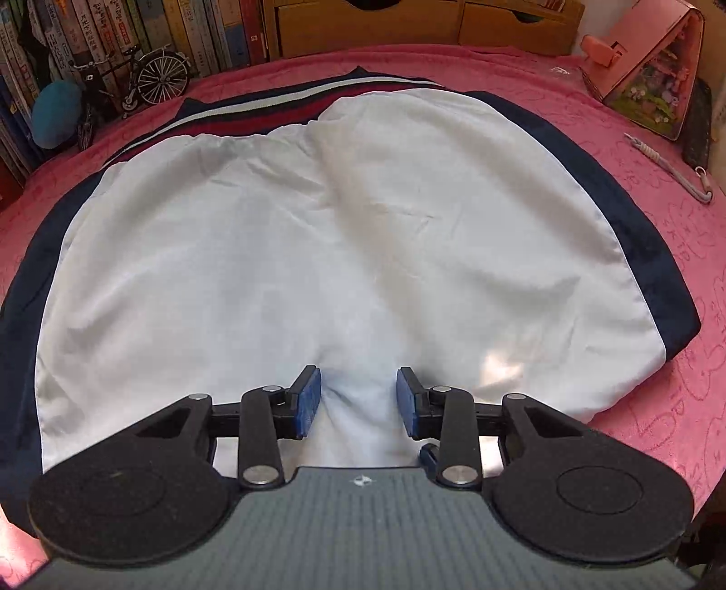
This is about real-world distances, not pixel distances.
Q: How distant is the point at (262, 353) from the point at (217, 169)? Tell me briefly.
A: Somewhere around 0.129 m.
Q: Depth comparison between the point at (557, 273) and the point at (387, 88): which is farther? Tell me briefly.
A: the point at (387, 88)
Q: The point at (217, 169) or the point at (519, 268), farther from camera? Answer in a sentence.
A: My answer is the point at (217, 169).
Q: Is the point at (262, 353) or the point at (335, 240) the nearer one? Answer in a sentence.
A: The point at (262, 353) is nearer the lens.
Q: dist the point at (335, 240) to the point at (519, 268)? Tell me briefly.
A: Best guess: 0.104 m.
